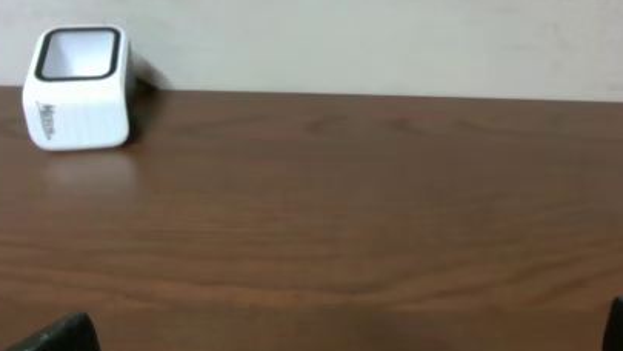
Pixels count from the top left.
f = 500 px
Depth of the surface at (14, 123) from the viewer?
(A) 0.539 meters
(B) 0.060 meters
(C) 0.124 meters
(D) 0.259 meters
A
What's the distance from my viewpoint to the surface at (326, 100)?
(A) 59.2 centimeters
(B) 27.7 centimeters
A
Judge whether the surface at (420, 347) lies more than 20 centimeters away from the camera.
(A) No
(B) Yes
B
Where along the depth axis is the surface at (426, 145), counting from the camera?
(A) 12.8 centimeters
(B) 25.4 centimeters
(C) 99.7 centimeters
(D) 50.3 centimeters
D
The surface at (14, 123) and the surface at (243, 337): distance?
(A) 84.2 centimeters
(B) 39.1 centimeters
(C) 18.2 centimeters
B
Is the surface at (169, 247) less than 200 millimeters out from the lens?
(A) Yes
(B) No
B
